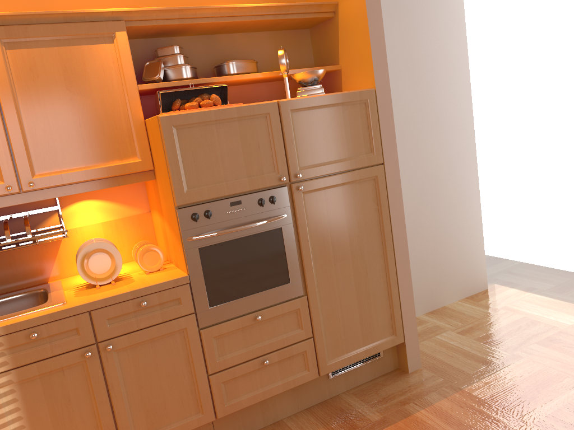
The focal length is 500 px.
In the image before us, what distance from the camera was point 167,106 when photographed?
2.52 metres

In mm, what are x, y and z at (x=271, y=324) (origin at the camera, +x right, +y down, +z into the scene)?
(-82, 563, 2554)

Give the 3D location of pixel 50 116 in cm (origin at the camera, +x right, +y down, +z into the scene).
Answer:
(-107, -44, 225)

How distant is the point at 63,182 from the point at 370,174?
5.12 feet

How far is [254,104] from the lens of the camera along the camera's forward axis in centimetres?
240

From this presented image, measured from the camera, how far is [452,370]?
296cm

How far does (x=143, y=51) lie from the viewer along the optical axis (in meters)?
2.71

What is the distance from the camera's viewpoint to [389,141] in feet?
9.13

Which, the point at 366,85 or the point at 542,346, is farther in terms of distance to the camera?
the point at 542,346

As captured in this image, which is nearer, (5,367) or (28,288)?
(5,367)

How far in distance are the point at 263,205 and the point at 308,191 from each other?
271 millimetres

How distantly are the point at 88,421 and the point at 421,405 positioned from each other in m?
1.66

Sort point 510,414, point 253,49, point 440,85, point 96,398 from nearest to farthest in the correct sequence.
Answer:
point 96,398, point 510,414, point 253,49, point 440,85

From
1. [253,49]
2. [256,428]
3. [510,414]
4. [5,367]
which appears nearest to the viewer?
[5,367]

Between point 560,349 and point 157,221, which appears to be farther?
point 560,349

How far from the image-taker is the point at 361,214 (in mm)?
2750

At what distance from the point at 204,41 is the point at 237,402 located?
1.99 metres

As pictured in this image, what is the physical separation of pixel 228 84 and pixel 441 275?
2.21 m

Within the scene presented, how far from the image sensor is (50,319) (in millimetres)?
2066

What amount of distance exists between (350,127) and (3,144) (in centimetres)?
166

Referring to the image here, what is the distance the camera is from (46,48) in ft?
7.27

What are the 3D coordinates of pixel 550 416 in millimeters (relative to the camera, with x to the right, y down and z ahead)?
(1280, 980, 2418)

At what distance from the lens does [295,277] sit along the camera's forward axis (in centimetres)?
259
